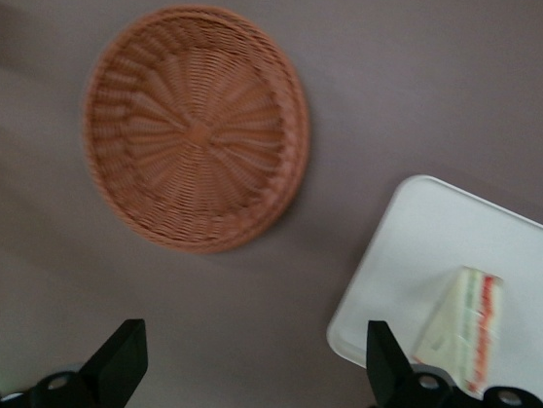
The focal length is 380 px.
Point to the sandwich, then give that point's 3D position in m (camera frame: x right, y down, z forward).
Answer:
(463, 322), at (0.219, 0.136, 0.419)

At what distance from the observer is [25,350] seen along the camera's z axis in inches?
24.74

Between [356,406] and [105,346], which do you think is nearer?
[105,346]

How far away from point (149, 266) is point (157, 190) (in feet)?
0.383

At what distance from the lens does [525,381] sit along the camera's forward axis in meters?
0.463

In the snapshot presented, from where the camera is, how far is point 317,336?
0.516 m

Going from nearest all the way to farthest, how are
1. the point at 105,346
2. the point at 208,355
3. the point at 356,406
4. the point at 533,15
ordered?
the point at 105,346
the point at 533,15
the point at 356,406
the point at 208,355

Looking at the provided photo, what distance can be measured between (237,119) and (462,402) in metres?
0.423

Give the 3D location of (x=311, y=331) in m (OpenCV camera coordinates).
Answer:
(0.056, 0.176, 0.517)

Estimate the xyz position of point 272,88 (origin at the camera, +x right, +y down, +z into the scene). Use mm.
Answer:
(2, -142, 462)

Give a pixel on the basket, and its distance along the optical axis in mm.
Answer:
(197, 127), 493 mm

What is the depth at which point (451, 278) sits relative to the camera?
0.466m

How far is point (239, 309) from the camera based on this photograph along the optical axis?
53.5 centimetres

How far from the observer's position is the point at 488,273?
45.5cm

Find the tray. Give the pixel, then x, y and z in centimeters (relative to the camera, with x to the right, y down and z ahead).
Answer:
(519, 259), at (30.2, 6.8, 44.5)

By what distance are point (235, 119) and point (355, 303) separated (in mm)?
286

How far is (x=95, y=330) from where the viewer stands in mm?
594

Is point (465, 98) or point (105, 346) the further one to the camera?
point (465, 98)

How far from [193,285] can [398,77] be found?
0.391 meters

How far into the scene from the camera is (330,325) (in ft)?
1.664
